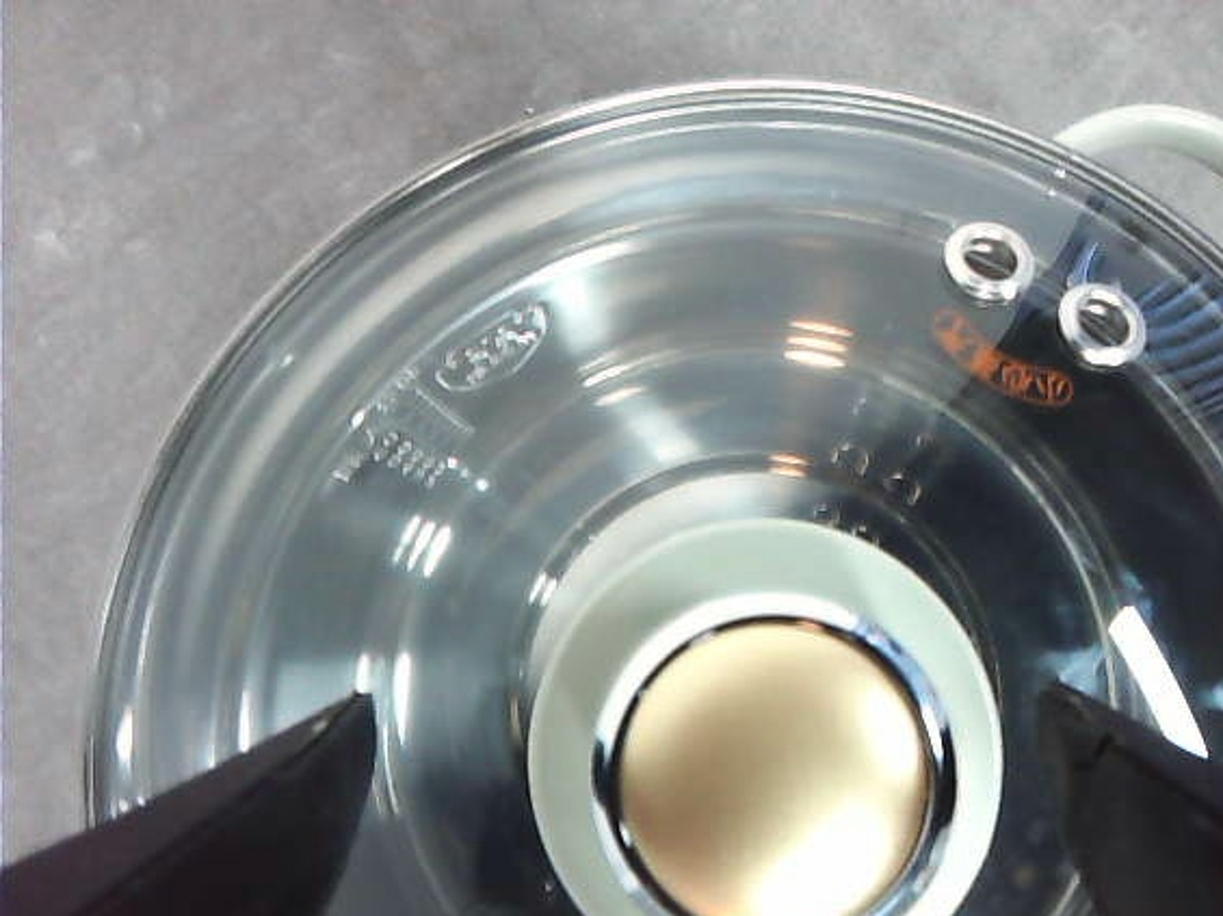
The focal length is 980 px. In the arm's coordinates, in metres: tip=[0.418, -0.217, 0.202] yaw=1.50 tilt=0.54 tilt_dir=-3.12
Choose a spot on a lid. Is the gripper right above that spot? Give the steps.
Lid: at (715, 544)
Spot straight below the gripper: (708, 719)
Offset right in the image: about 0.001 m
Offset up in the image: about 0.024 m
Image right, in the arm's axes = (cos(yaw), sin(yaw)) = (cos(1.50), sin(1.50)) = (0.071, 0.997)
Image up, in the arm's axes = (-sin(yaw), cos(yaw)) = (-0.997, 0.071)
Move = offset right * image right + offset up * image up = 0.001 * (0.071, 0.997) + 0.024 * (-0.997, 0.071) = (-0.024, 0.003) m
Target = tip + move = (0.418, -0.217) + (-0.024, 0.003) = (0.394, -0.214) m
Length of the move = sqrt((-0.024)^2 + 0.003^2) = 0.024 m
Lined up (within 0.02 m)? 0.024 >= 0.02, so no
